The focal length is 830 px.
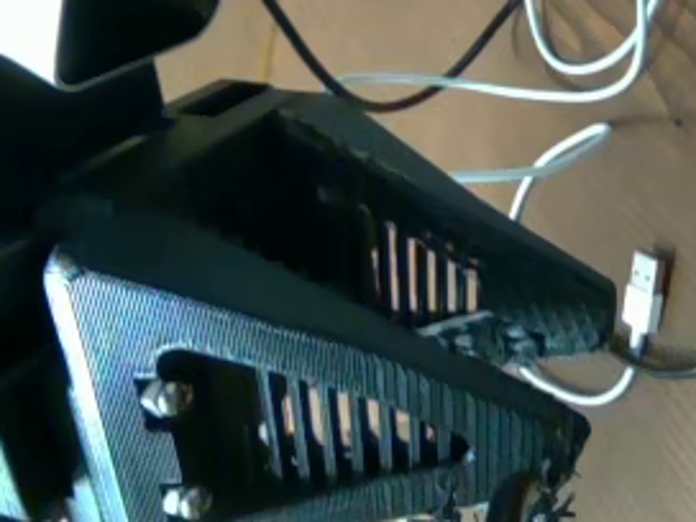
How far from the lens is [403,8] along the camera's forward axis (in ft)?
1.58

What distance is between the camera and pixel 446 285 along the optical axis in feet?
0.56

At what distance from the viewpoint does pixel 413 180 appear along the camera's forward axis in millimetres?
164

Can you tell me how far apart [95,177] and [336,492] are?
0.07 meters

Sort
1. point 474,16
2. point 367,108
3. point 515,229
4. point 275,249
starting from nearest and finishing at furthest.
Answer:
1. point 515,229
2. point 275,249
3. point 474,16
4. point 367,108

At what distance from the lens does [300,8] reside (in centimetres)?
67.3

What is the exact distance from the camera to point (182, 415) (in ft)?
0.43

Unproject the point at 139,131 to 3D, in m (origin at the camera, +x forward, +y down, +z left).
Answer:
(0.169, -0.025, 0.039)

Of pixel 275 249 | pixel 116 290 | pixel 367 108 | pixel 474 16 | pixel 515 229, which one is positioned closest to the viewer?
pixel 116 290

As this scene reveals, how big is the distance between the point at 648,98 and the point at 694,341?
0.280 feet

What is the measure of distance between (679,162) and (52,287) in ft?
0.67

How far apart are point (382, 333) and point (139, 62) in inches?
2.32

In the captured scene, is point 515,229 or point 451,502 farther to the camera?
point 515,229

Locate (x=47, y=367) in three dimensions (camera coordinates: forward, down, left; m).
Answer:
(0.136, 0.017, 0.046)

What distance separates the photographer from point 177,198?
0.489ft

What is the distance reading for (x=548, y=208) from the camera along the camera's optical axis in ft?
1.09

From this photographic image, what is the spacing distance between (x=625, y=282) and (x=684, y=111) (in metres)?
0.06

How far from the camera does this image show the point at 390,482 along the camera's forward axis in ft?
0.43

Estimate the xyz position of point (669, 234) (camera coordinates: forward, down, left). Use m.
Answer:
(0.263, -0.009, -0.106)

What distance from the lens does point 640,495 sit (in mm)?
274

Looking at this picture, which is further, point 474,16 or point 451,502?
point 474,16

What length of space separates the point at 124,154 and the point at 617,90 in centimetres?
19.3

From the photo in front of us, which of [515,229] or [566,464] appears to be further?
[515,229]
